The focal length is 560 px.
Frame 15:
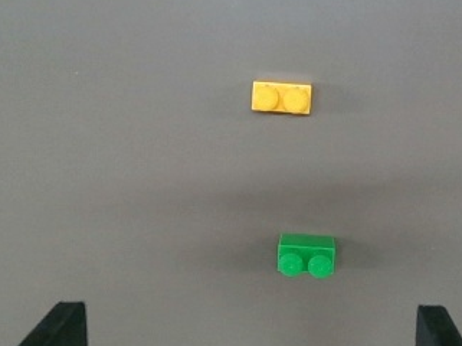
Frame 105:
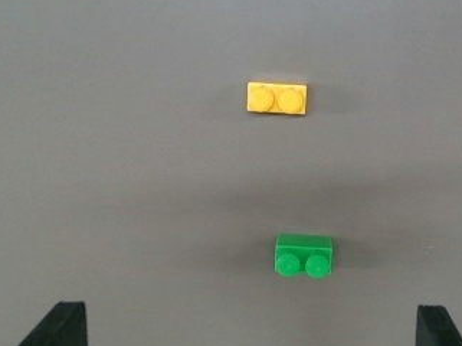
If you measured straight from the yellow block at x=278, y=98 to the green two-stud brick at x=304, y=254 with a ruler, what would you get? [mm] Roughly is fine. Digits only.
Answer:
176
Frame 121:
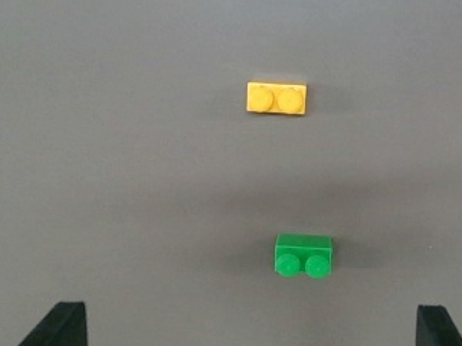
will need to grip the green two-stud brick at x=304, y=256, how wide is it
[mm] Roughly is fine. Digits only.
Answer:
43
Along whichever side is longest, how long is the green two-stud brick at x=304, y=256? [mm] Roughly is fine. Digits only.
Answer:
66
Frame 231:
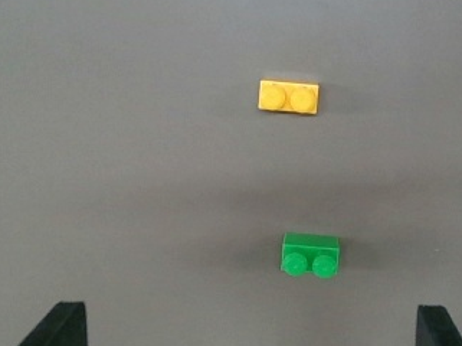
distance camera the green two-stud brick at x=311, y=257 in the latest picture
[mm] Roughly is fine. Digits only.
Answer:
618
